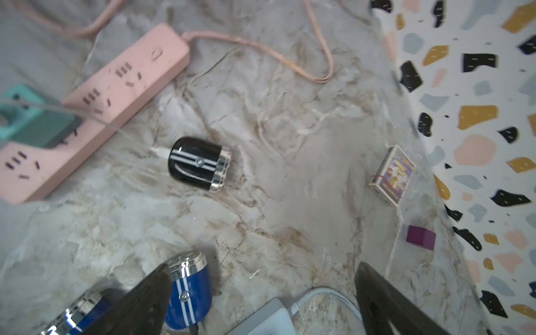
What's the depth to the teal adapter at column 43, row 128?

16.1 centimetres

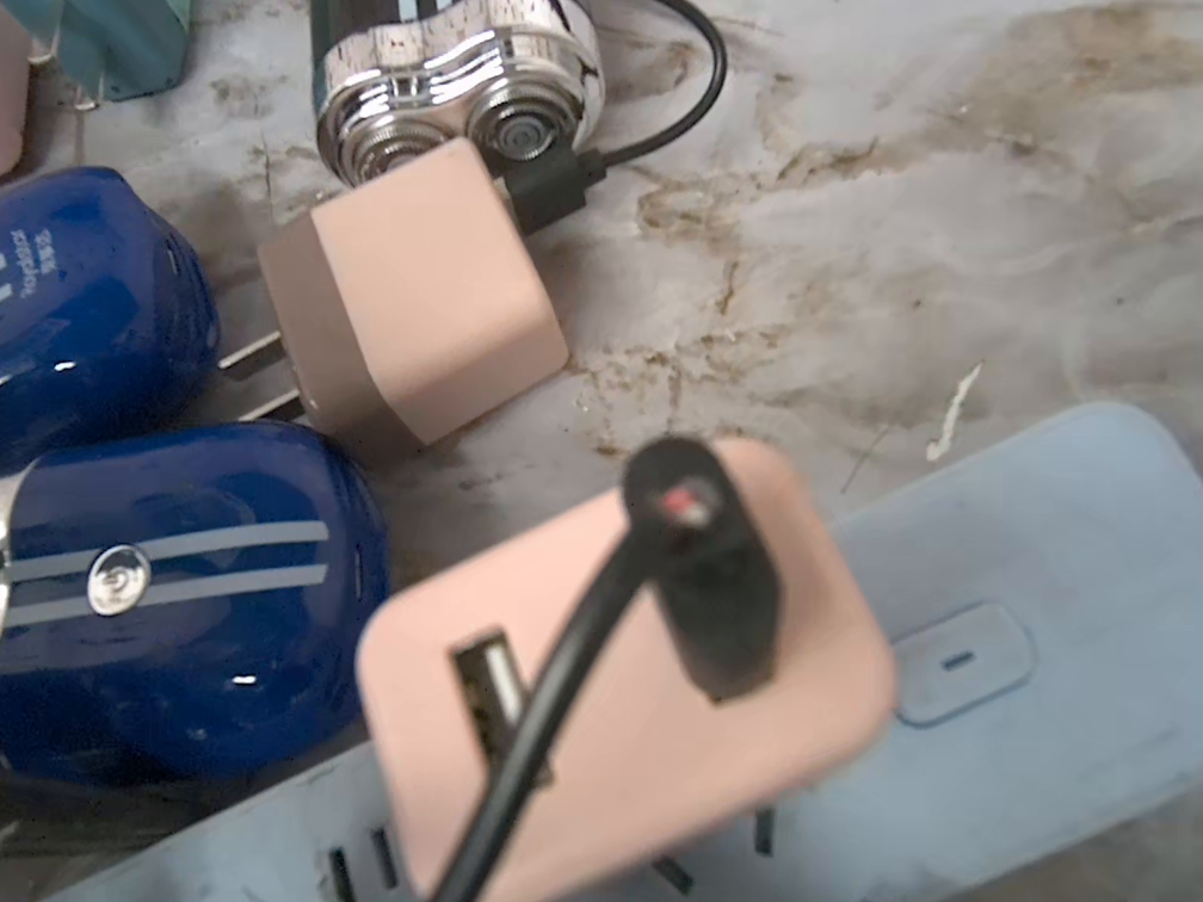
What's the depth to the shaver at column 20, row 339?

14.5 centimetres

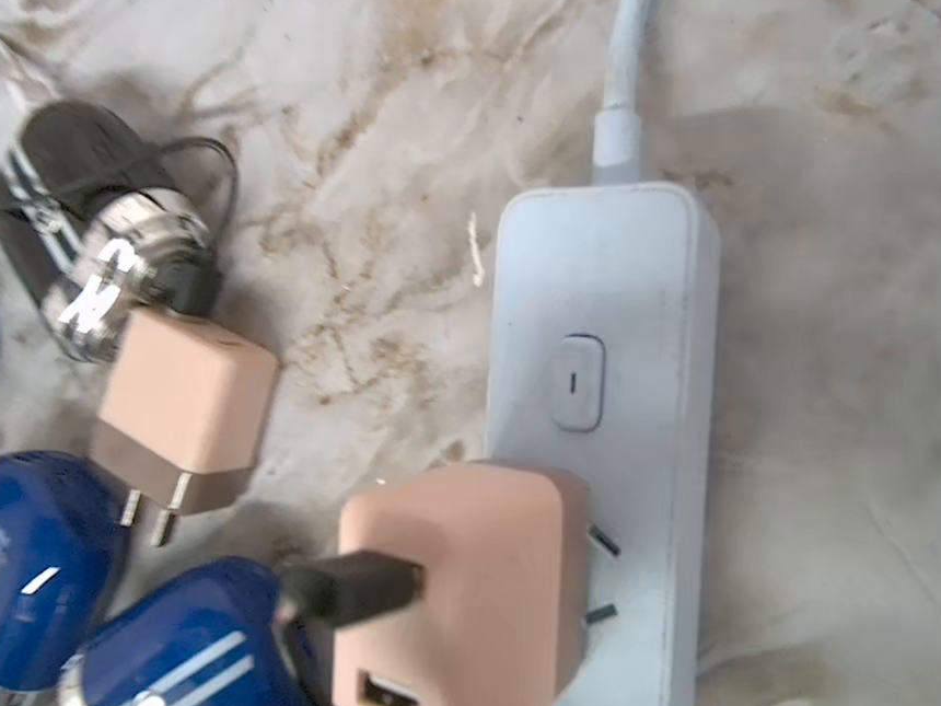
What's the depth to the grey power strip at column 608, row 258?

14.6 centimetres

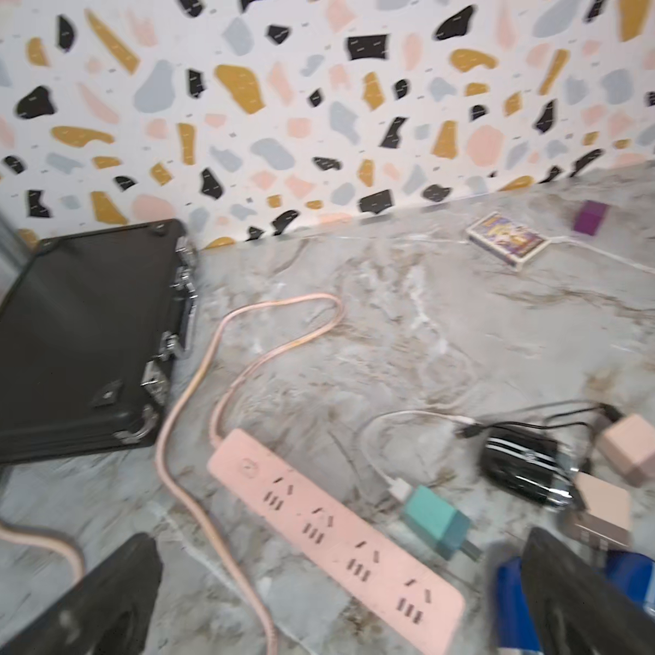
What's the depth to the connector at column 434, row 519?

27.3 centimetres

